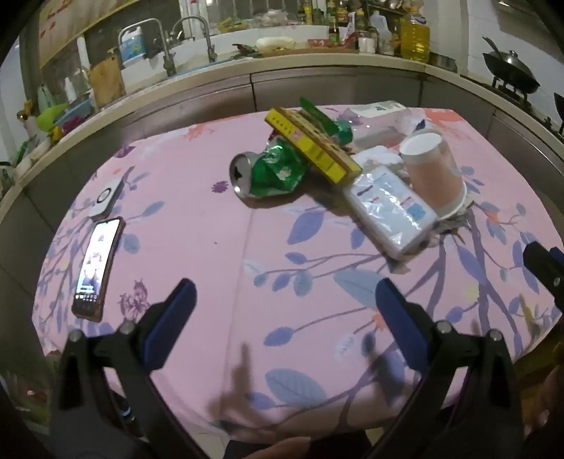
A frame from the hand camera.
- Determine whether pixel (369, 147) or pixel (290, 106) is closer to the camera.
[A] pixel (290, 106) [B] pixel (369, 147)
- B
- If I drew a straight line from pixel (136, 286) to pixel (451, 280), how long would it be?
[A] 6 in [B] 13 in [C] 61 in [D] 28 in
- B
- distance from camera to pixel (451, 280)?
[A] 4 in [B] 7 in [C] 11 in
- B
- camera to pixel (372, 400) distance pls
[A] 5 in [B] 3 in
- A
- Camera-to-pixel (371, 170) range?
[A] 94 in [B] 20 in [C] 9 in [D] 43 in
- C
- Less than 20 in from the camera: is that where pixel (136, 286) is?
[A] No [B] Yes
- B
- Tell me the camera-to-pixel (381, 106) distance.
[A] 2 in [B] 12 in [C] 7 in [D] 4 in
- B
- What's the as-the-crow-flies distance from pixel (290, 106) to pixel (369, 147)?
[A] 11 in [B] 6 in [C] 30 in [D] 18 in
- D
